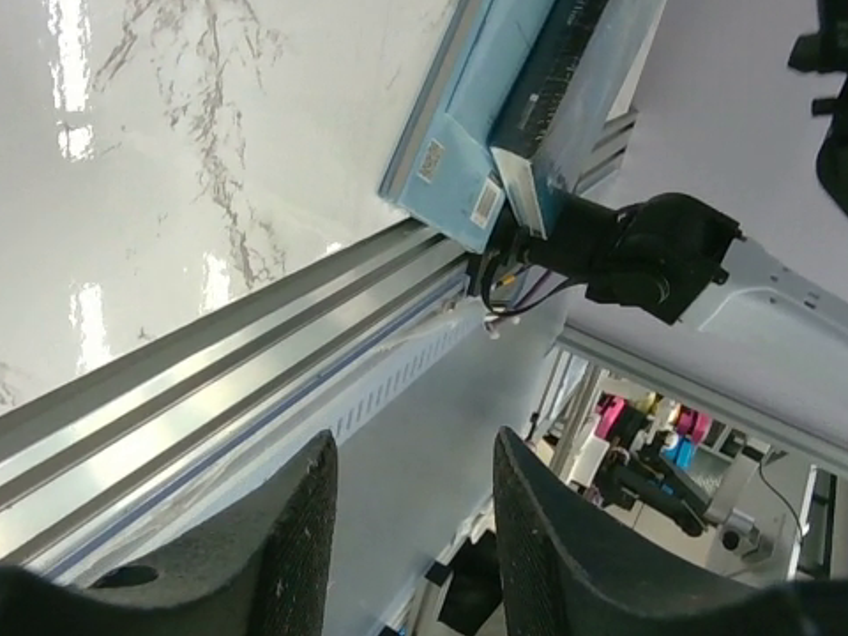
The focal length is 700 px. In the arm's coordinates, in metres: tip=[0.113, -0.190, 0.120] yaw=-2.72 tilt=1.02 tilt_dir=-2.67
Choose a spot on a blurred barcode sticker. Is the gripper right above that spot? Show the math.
Blurred barcode sticker: at (486, 205)
Where the gripper would land: (52, 247)
Error right in the image ≈ 0.258 m
Error up in the image ≈ -0.146 m, ignoring height (the point only appears above the landing spot because of the viewpoint)
Image right, in the arm's axes = (cos(yaw), sin(yaw)) = (cos(-2.72), sin(-2.72)) = (-0.912, -0.409)
Image up, in the arm's axes = (-sin(yaw), cos(yaw)) = (0.409, -0.912)
Move = error right × image right + error up × image up = 0.258 × (-0.912, -0.409) + (-0.146) × (0.409, -0.912) = (-0.295, 0.028) m
Target = tip + move = (0.113, -0.190) + (-0.295, 0.028) = (-0.182, -0.162) m
Distance to move = √((-0.295)² + 0.028²) = 0.296 m
Lined up (within 0.02 m)? 0.296 ≥ 0.02, so no
